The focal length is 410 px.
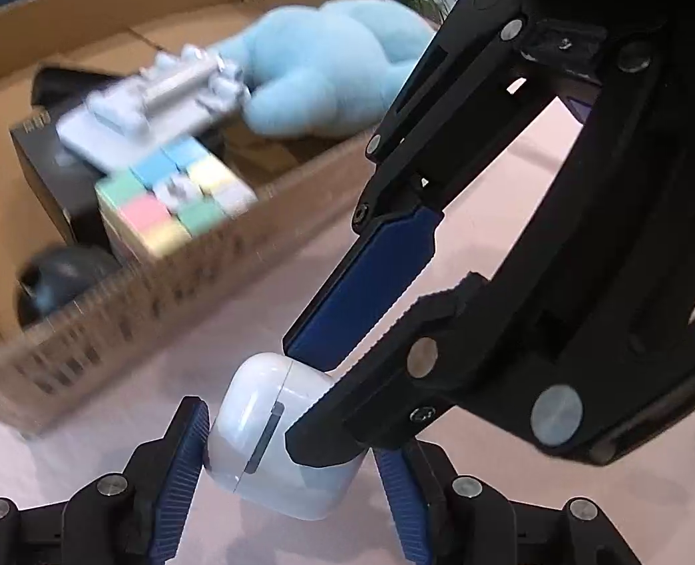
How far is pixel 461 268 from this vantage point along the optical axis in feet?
0.758

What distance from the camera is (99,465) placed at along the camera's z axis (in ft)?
0.420

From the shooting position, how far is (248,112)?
21.7 cm

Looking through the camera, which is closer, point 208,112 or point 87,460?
point 87,460

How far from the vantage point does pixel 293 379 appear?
107 mm

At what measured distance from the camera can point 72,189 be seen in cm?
15.8

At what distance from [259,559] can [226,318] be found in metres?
0.110

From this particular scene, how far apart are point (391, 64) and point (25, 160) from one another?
0.233m

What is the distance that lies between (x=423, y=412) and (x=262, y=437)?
50 millimetres

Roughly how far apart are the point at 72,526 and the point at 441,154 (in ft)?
0.362

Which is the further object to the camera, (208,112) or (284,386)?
(208,112)

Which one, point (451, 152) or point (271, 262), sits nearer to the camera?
point (451, 152)

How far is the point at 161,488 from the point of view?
0.220 ft

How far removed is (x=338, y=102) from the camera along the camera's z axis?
22.9 centimetres

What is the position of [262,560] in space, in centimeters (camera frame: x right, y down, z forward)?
(-2.5, 9.4, 11.4)

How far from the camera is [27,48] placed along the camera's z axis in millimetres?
249

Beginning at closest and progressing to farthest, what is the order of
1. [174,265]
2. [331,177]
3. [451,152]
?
[451,152]
[174,265]
[331,177]

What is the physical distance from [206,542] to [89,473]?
56mm

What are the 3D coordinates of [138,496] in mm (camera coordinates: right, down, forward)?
(-39, 42, 64)

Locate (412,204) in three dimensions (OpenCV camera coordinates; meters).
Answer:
(0.017, -0.019, 0.101)

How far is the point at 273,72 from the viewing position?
0.229 metres

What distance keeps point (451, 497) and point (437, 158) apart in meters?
0.075

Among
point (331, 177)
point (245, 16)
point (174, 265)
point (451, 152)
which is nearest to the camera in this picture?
point (451, 152)
